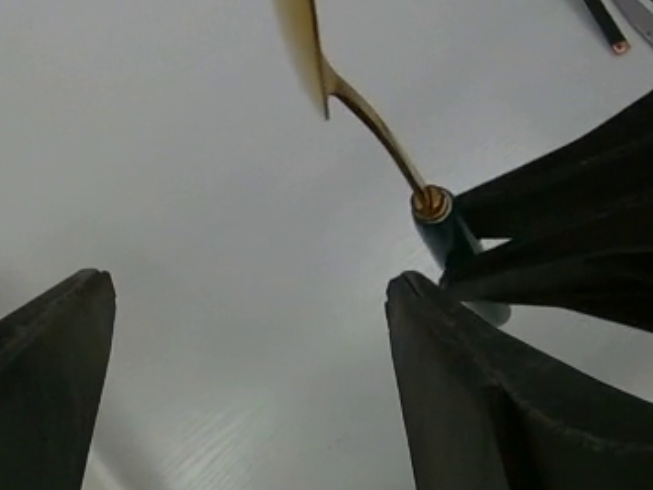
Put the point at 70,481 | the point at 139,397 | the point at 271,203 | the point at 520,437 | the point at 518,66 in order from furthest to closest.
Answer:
the point at 518,66 > the point at 271,203 > the point at 139,397 > the point at 70,481 > the point at 520,437

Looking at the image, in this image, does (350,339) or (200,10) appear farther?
(200,10)

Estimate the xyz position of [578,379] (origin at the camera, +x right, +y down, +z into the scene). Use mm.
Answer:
(30, 16, 90)

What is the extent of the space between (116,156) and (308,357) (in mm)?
181

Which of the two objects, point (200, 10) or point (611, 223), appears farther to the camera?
point (200, 10)

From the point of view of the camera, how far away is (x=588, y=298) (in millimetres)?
185

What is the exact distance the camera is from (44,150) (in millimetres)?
460

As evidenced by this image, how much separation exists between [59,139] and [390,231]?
226mm

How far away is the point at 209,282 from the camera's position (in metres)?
0.44

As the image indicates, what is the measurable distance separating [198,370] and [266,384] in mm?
41

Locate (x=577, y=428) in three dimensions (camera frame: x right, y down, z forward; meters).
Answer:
(0.023, 0.017, 0.069)

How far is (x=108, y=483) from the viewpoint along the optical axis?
0.35 meters

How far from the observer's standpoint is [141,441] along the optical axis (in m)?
0.41

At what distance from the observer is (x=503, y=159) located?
18.66 inches

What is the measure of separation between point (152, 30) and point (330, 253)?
0.20 metres

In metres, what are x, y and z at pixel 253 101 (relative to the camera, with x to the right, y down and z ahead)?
(-0.050, -0.098, 0.478)

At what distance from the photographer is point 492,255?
176 mm

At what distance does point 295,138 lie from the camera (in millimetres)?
471

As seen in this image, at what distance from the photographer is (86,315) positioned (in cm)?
13.1

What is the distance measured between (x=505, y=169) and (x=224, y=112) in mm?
189

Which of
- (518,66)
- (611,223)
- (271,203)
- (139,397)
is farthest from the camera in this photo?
(518,66)

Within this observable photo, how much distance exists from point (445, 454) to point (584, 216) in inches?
3.57

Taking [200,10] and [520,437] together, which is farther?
[200,10]
